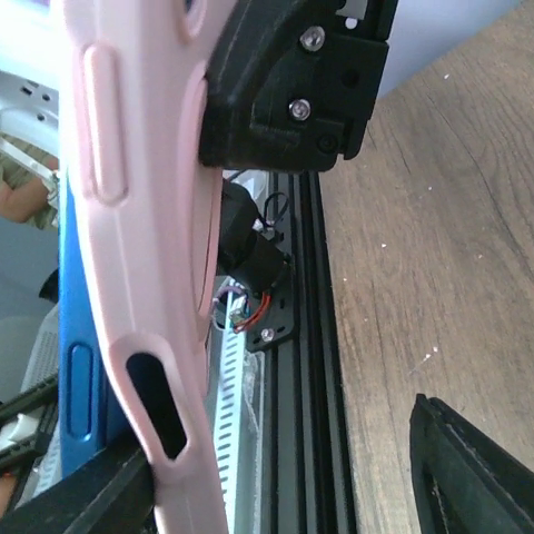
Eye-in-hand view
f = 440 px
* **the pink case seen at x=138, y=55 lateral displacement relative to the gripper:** left: 2 centimetres
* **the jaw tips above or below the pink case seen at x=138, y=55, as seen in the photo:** below
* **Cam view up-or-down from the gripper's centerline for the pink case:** up
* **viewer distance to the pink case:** 6 centimetres
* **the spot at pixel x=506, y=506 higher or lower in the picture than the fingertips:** lower
